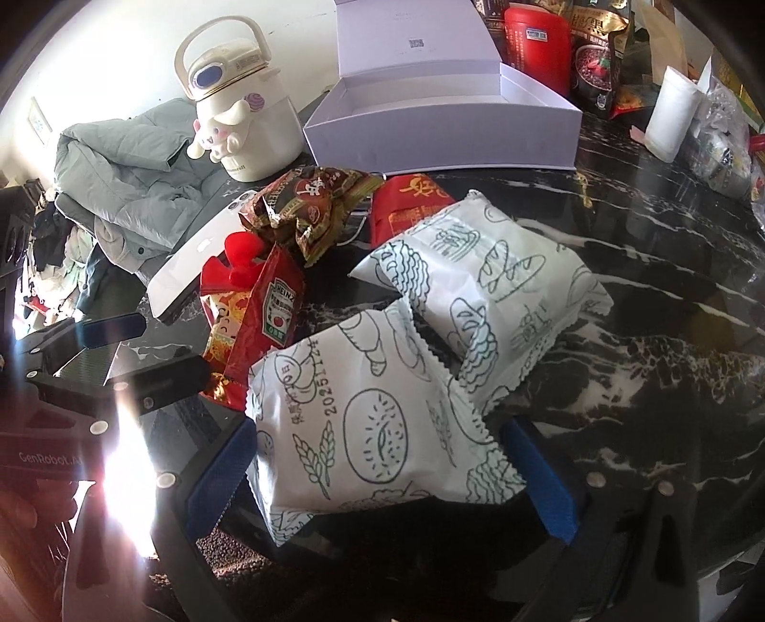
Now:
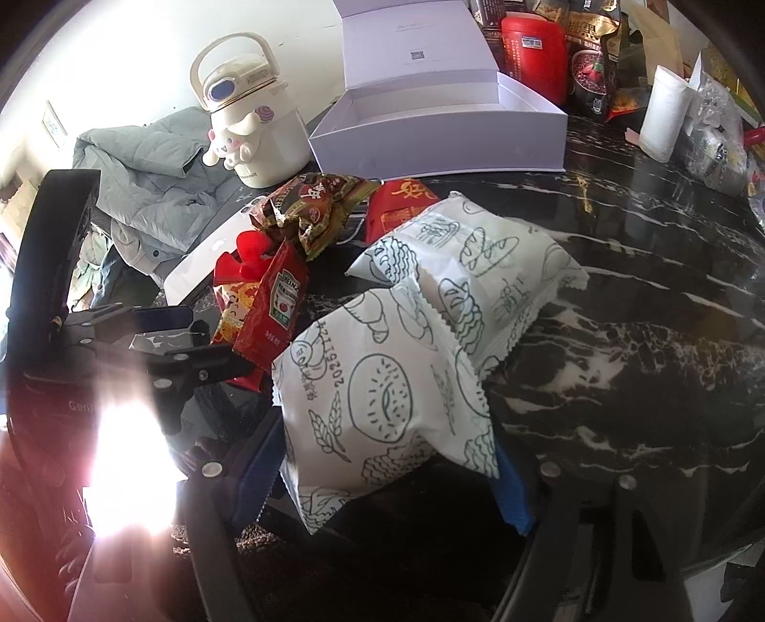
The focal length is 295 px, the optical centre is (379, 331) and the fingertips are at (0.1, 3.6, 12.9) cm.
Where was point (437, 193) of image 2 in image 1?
[447, 190]
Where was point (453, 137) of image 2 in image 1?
[462, 130]
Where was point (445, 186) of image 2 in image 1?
[453, 183]
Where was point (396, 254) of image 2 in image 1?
[405, 262]
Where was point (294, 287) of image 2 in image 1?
[289, 298]
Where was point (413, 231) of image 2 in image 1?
[426, 237]
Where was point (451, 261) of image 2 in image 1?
[468, 279]
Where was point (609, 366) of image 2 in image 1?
[630, 383]
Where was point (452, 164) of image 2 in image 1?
[458, 158]
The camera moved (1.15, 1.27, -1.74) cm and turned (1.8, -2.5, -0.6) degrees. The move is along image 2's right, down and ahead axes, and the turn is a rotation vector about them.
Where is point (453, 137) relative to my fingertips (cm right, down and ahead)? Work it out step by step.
Match in image 1: (462, 130)
Lens distortion: too large to triangulate
Depth by eye ≈ 19.7 cm
Right of the camera ≈ 6.0 cm
Down from the camera ≈ -15.8 cm
From the fingertips = (right, down, depth) − fingertips = (6.0, -15.8, 19.7) − (0.1, 3.6, 12.9) = (5.9, -19.4, 6.8) cm
Between the fingers? no
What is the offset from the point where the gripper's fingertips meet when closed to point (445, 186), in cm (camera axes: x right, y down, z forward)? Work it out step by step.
Match in image 1: (453, 183)
Lens distortion: large, but it has little effect on this depth
Without the rotation = (453, 183) rotated by (-1.8, 2.5, 0.6) degrees = (467, 194)
Shift in x = 467 − 445 = 22 px
Pixels from centre = 467 − 379 = 88 px
Depth = (focal length × move right − pixels from centre × move ahead) / shift = (295 × 1.15 − 88 × (-1.74)) / 22 = (339.25 − (-153.12)) / 22 = 492.37 / 22 = 22.4 cm
Right of the camera ≈ 5.6 cm
Down from the camera ≈ -12.3 cm
From the fingertips = (right, down, depth) − fingertips = (5.6, -12.3, 22.4) − (0.1, 3.6, 12.9) = (5.5, -15.9, 9.5) cm
Between the fingers? no
